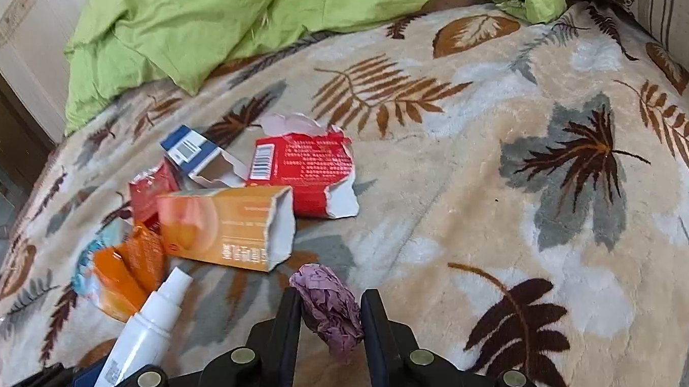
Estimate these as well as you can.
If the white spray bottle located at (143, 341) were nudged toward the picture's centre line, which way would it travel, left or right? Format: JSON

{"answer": "right"}

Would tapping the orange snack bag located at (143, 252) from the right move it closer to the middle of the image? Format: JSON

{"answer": "no"}

